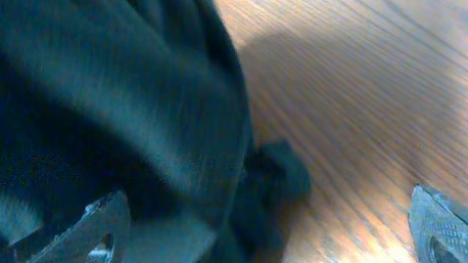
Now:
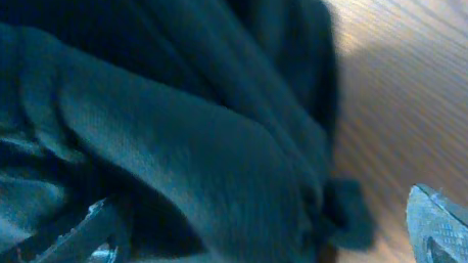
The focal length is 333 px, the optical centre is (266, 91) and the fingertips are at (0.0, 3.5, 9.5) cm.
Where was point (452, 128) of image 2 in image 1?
[371, 105]
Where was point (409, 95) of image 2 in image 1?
[334, 76]
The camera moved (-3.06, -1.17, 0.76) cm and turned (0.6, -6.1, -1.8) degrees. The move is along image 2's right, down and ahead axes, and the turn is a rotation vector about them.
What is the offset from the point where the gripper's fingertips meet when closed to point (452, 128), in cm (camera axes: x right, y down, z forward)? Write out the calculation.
Match in image 1: (371, 105)
Lens distortion: small
Corrected for the turn = (371, 105) rotated by (-0.6, 6.1, 1.8) degrees = (411, 113)
Parallax in x = 411 - 452 = -41 px
Pixels from centre = 411 - 266 = 145 px
Depth = (focal length * move right - pixels from centre * move ahead) / parallax = (333 * (-3.06) - 145 * 0.76) / (-41) = (-1018.98 - 110.2) / (-41) = -1129.18 / (-41) = 27.5 cm
Right of the camera = (x - centre x) * depth / focal length = (452 - 266) * 27.5 / 333 = 15.4 cm
Down from the camera = (y - centre y) * depth / focal length = (128 - 91) * 27.5 / 333 = 3.1 cm
From the fingertips = (right, down, depth) - fingertips = (15.4, 3.1, 27.5) - (0.0, 3.5, 9.5) = (15.4, -0.4, 18.0) cm
Would closing now pinch that exact spot? no
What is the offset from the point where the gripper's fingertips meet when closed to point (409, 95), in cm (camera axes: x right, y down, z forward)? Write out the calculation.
Match in image 1: (334, 76)
Lens distortion: small
Corrected for the turn = (334, 76) rotated by (-0.6, 6.1, 1.8) degrees = (372, 82)
Parallax in x = 372 - 409 = -37 px
Pixels from centre = 372 - 266 = 106 px
Depth = (focal length * move right - pixels from centre * move ahead) / parallax = (333 * (-3.06) - 106 * 0.76) / (-37) = (-1018.98 - 80.56) / (-37) = -1099.54 / (-37) = 29.7 cm
Right of the camera = (x - centre x) * depth / focal length = (409 - 266) * 29.7 / 333 = 12.8 cm
Down from the camera = (y - centre y) * depth / focal length = (95 - 91) * 29.7 / 333 = 0.4 cm
From the fingertips = (right, down, depth) - fingertips = (12.8, 0.4, 29.7) - (0.0, 3.5, 9.5) = (12.8, -3.1, 20.2) cm
Would closing now pinch that exact spot? no
